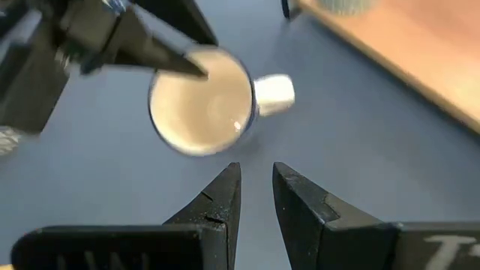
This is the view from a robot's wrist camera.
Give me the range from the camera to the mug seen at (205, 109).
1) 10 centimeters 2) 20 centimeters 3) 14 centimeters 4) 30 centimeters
2
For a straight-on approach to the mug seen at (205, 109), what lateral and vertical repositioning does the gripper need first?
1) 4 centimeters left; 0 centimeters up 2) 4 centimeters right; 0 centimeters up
1
